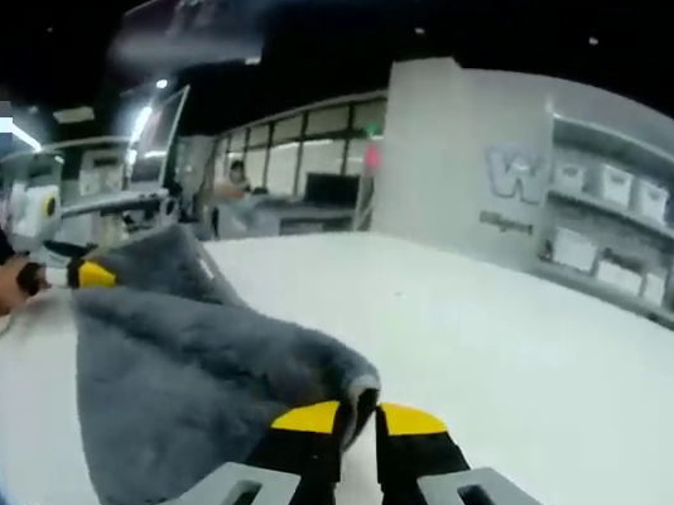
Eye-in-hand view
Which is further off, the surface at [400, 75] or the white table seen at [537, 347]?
The surface at [400, 75] is further away.
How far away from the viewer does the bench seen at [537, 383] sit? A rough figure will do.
Roughly 0.2 metres from the viewpoint.
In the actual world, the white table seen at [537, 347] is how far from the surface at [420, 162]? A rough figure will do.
About 2.7 metres.
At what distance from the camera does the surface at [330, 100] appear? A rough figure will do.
The surface at [330, 100] sits about 4.0 metres away.
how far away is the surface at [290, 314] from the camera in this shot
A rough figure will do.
0.3 metres from the camera.
